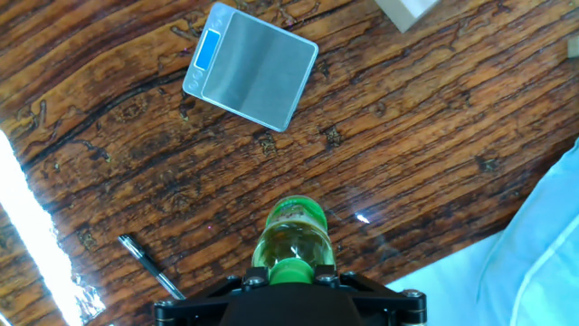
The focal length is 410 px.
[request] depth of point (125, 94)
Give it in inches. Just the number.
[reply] 19
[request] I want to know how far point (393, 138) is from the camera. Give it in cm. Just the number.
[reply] 46
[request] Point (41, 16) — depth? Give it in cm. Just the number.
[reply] 47
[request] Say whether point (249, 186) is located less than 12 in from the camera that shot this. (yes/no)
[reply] No.
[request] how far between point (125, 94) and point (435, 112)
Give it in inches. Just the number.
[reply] 14
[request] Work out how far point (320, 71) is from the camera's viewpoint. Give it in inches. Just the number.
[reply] 18
